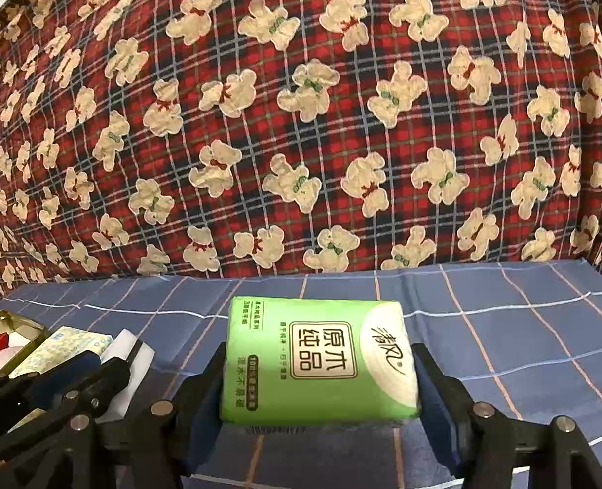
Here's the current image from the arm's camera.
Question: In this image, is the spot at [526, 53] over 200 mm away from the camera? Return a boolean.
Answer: True

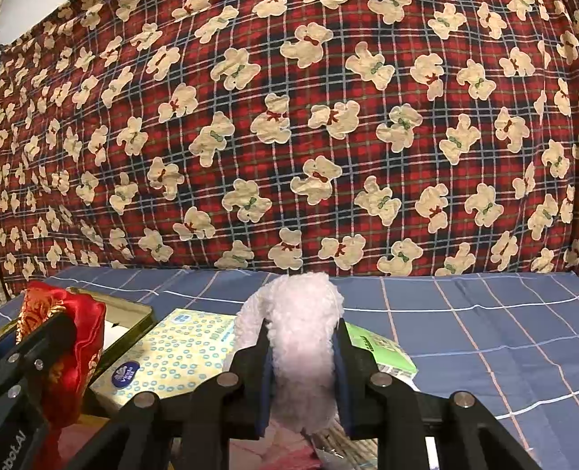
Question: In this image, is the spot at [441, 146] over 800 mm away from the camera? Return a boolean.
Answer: False

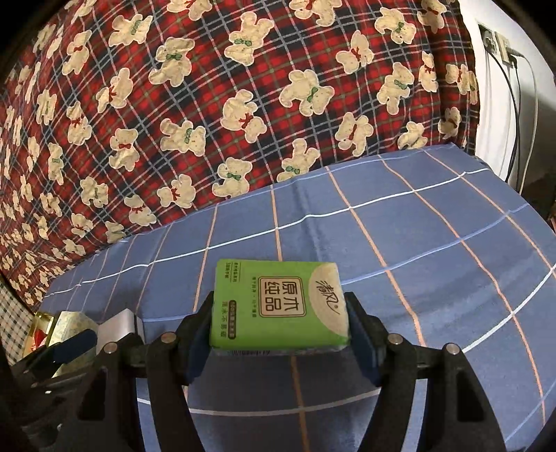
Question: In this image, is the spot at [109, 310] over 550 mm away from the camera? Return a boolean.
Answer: False

